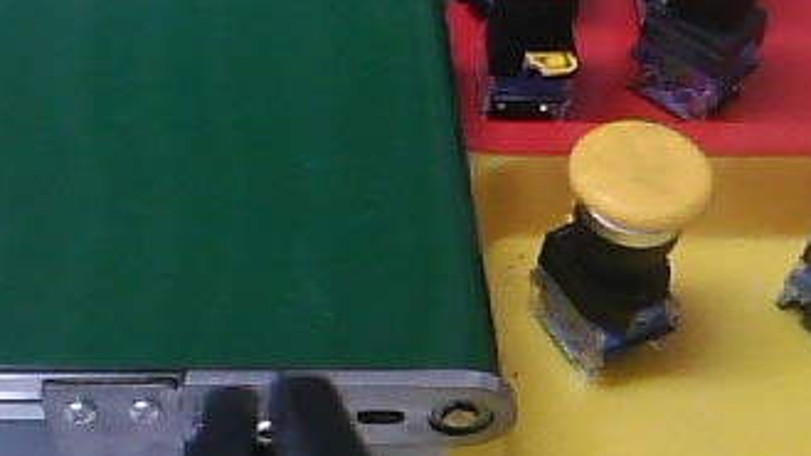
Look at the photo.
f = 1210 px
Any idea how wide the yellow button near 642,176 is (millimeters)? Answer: 36 millimeters
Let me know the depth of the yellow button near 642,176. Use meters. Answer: 0.322 meters
